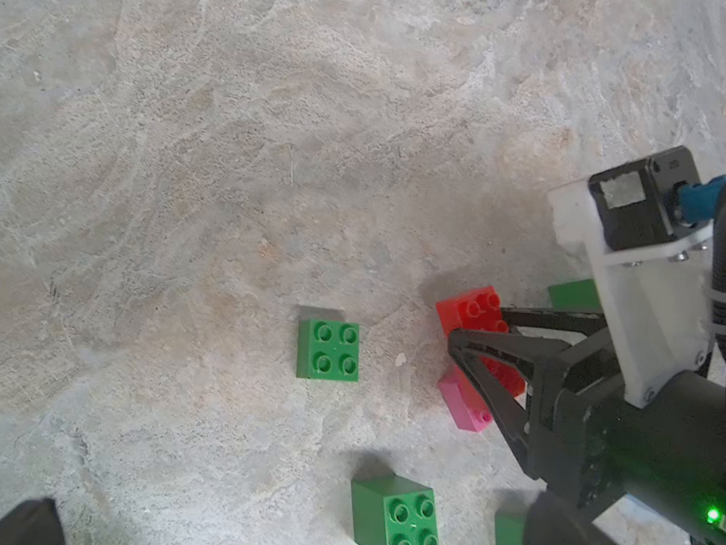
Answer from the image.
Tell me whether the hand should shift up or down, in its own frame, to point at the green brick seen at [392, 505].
Shift down.

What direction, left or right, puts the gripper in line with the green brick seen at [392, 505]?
Pretty sure it's right.

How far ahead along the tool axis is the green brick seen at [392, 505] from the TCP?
Estimated 11.6 centimeters.

